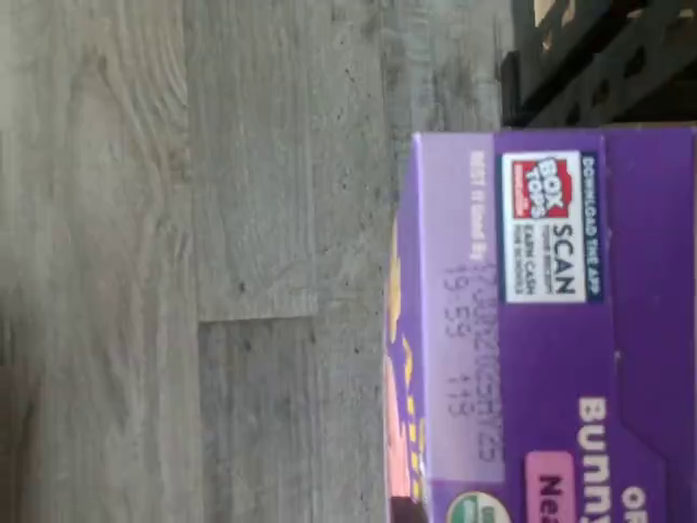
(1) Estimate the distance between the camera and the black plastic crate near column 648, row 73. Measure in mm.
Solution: 273 millimeters
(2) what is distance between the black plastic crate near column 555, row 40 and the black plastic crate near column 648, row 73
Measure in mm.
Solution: 120 millimeters
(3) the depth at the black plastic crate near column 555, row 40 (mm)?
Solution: 381 millimeters
